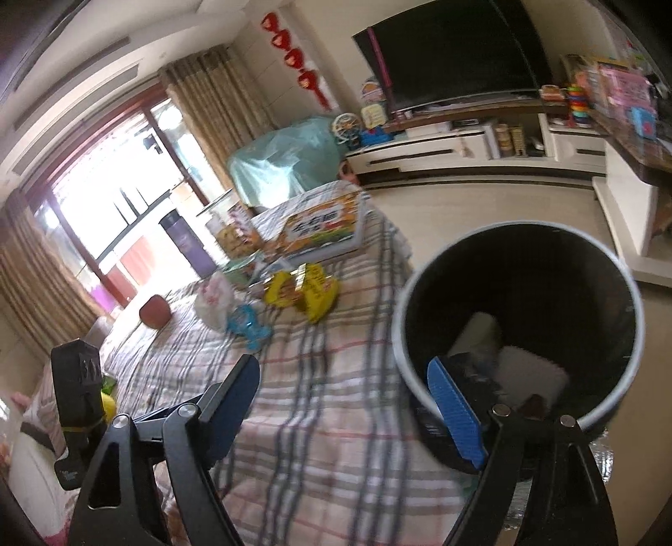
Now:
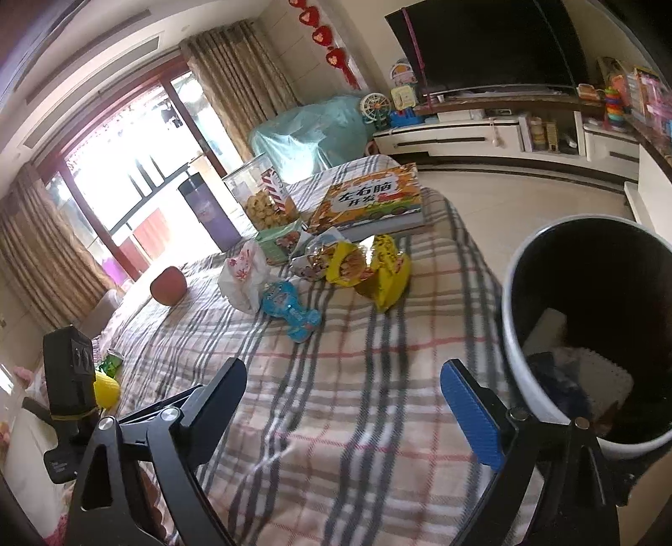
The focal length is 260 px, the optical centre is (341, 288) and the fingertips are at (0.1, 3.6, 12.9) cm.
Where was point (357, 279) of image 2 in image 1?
[291, 300]
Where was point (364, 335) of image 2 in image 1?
[299, 343]
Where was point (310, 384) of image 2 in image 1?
[261, 384]
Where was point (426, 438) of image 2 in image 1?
[335, 420]
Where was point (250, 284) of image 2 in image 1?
[218, 308]
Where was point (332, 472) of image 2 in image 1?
[271, 448]
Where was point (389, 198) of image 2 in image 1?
[332, 226]
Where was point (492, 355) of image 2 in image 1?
[386, 354]
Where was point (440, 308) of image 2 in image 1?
[355, 318]
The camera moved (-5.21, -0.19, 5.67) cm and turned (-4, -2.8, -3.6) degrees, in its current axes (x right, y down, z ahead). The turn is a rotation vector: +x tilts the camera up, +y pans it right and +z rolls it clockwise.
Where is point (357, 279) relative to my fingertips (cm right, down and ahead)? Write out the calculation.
Same point in image 1: (291, 300)
Lens distortion: small
With the camera's turn undone = (291, 300) rotated by (4, 2.8, 3.6) degrees = (304, 279)
Shift in x = 304 − 357 = -53 px
Pixels from centre = 304 − 341 = -37 px
Depth = (focal length × move right − pixels from centre × move ahead) / shift = (260 × (-5.21) − (-37) × 5.67) / (-53) = (-1354.6 − (-209.79)) / (-53) = -1144.81 / (-53) = 21.6 cm
Right of the camera = (x − centre x) × depth / focal length = (357 − 341) × 21.6 / 260 = 1.3 cm
Down from the camera = (y − centre y) × depth / focal length = (279 − 288) × 21.6 / 260 = -0.7 cm
From the fingertips = (right, down, depth) − fingertips = (1.3, -0.7, 21.6) − (0.1, 3.6, 12.9) = (1.2, -4.3, 8.7) cm
Between the fingers? no
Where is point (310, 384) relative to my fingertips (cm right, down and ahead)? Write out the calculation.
Same point in image 1: (261, 384)
Lens distortion: too large to triangulate
Estimated depth ≈ 20.3 cm
Right of the camera ≈ -2.5 cm
Down from the camera ≈ 7.9 cm
From the fingertips = (right, down, depth) − fingertips = (-2.5, 7.9, 20.3) − (0.1, 3.6, 12.9) = (-2.6, 4.3, 7.4) cm
Between the fingers? no
